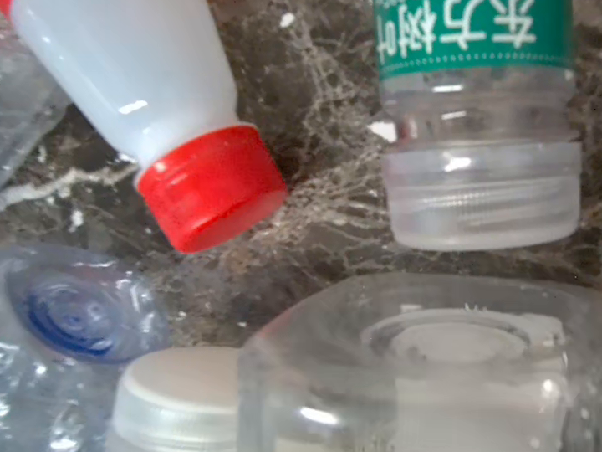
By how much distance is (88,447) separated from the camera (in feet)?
0.493

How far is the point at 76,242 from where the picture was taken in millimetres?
201

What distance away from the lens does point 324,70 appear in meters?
0.156

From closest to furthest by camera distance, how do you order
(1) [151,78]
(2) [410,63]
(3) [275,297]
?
1. (2) [410,63]
2. (1) [151,78]
3. (3) [275,297]

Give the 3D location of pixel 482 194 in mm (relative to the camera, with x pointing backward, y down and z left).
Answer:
(-96, -5, -32)

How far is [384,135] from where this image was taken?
148mm

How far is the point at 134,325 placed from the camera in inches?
6.50

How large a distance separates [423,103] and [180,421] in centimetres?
7.4

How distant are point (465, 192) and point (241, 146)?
2.45 inches

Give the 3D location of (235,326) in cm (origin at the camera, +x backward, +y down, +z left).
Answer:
(-17.1, 2.7, 1.6)

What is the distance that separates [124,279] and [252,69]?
63mm

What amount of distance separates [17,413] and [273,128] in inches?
3.29

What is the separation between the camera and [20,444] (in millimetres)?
146

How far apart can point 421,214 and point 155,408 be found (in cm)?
6.4

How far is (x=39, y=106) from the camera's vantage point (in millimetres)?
172

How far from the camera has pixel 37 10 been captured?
144 mm

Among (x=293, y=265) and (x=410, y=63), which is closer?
(x=410, y=63)

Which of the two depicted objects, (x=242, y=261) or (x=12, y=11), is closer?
(x=12, y=11)

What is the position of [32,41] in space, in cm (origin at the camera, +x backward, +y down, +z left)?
(-15.0, -3.8, 5.6)

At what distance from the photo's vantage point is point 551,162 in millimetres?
94

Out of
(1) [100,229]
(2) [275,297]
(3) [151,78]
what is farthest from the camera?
(1) [100,229]

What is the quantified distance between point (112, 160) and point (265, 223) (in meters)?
0.055

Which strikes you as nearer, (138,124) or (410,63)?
(410,63)
